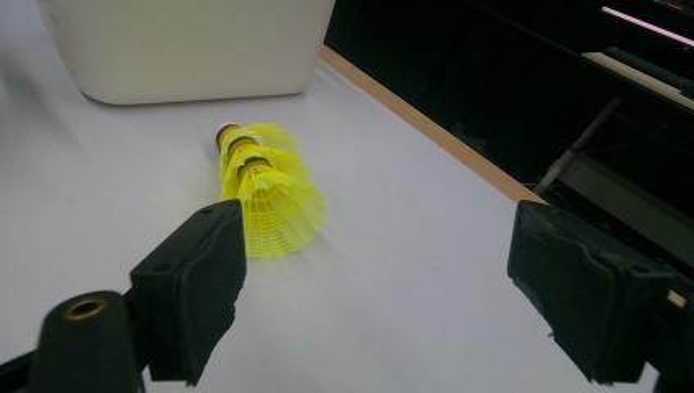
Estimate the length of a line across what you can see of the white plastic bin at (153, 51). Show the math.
True size ≈ 23.4 cm
Edge pixels: (61, 52), (318, 52)
Apparent size = 318 - 61 = 257 px
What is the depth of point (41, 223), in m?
0.213
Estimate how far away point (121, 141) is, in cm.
28.5
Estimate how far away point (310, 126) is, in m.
0.392
